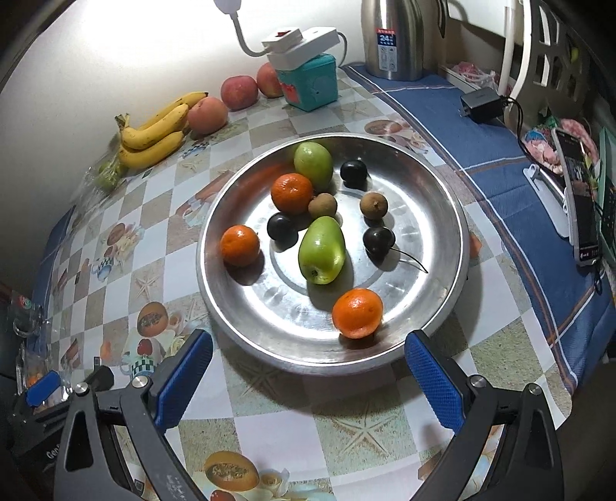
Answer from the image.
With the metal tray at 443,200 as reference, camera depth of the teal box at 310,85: farther.
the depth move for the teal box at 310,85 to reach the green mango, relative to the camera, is closer
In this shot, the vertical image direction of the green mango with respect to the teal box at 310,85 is down.
